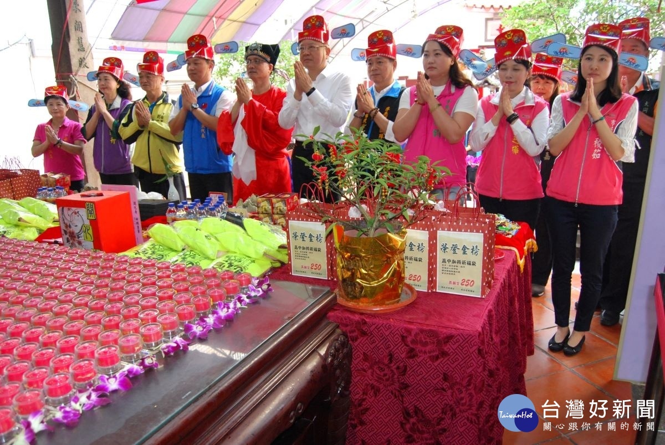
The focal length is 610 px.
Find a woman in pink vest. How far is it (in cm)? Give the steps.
Position in the image: (588, 178)
Opposite edges: (566, 353), (604, 23)
Span in the image = √((604 − 566)² + (353 − 23)²) = 332 px
True span ≈ 163.0 cm
Distance = focal length × true span ÷ span in the image = 610 × 163.0 ÷ 332 = 299.5 cm
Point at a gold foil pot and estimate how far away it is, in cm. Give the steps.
Position in the image: (369, 267)
Opposite edges: (354, 231), (384, 304)
Span in the image = √((384 − 354)² + (304 − 231)²) = 79 px
True span ≈ 25.3 cm
Distance = focal length × true span ÷ span in the image = 610 × 25.3 ÷ 79 = 195.4 cm
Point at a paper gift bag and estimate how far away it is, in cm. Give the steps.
Position in the image: (465, 250)
Opposite edges: (464, 294), (472, 193)
Span in the image = √((472 − 464)² + (294 − 193)²) = 101 px
True span ≈ 34.0 cm
Distance = focal length × true span ÷ span in the image = 610 × 34.0 ÷ 101 = 205.3 cm
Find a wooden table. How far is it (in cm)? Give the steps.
Position in the image: (239, 382)
Opposite edges: (37, 441), (348, 345)
Span in the image = √((348 − 37)² + (441 − 345)²) = 325 px
True span ≈ 84.7 cm
Distance = focal length × true span ÷ span in the image = 610 × 84.7 ÷ 325 = 159.0 cm
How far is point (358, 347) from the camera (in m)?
1.99
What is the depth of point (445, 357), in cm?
188.3
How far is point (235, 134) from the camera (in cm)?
388.2
